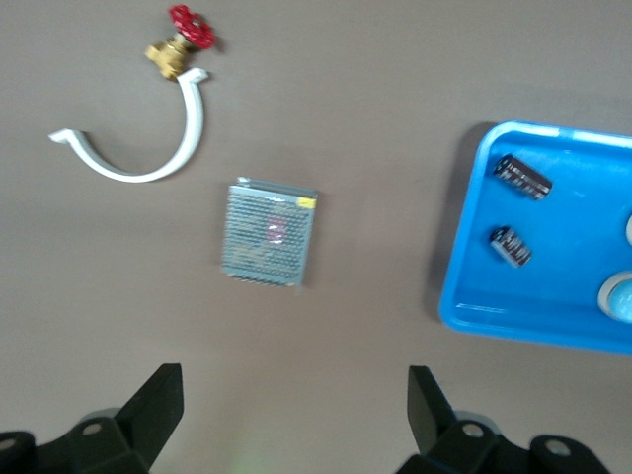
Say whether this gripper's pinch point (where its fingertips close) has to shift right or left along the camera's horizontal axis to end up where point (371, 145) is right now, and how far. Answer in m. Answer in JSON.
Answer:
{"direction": "right", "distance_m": 0.074}

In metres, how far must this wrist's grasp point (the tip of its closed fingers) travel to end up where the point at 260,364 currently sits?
0.412

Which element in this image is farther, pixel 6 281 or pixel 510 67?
pixel 6 281

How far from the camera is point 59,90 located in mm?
455

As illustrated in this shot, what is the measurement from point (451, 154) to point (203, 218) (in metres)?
0.321

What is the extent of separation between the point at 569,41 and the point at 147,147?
0.507m

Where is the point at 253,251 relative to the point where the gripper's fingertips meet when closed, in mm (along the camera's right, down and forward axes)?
(-71, -50, 307)

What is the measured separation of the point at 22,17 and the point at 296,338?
19.99 inches

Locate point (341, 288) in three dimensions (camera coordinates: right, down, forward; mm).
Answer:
(30, 64, 516)

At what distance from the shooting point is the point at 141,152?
18.62 inches

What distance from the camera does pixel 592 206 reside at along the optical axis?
474 mm

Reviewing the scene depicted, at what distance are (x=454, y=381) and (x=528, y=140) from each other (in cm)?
34.2

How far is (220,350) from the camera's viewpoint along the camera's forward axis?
54.7 cm

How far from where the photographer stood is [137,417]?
115mm

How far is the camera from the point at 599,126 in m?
0.450

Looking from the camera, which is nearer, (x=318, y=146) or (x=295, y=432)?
(x=318, y=146)

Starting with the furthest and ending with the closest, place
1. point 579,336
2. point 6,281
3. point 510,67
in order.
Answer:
point 6,281 → point 579,336 → point 510,67

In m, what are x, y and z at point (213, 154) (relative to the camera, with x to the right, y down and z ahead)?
(-0.130, -0.107, 0.471)

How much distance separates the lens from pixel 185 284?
0.521 m

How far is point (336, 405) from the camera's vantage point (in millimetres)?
568

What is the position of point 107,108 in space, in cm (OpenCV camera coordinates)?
(-25.7, -16.1, 46.0)

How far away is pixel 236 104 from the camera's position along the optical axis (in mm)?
454

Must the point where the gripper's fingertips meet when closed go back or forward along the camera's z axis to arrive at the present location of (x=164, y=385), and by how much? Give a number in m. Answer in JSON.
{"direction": "back", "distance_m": 0.031}

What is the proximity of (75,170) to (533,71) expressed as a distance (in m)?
0.567

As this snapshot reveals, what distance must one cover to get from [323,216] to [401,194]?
0.334 ft

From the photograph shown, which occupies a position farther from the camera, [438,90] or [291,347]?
[291,347]

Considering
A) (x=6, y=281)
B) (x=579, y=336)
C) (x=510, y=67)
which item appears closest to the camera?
(x=510, y=67)
